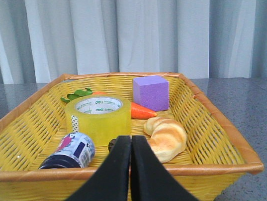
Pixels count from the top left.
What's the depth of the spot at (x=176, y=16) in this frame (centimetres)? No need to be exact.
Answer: About 71 cm.
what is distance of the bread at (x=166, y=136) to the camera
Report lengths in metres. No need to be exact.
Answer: Somewhere near 0.33 m.
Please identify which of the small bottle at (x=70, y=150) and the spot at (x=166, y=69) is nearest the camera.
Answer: It looks like the small bottle at (x=70, y=150) is nearer.
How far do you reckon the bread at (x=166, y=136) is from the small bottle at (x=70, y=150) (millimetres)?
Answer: Best guess: 127 mm.
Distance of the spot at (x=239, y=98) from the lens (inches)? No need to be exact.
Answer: Approximately 23 in.
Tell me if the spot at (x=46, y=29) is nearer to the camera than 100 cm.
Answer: Yes.
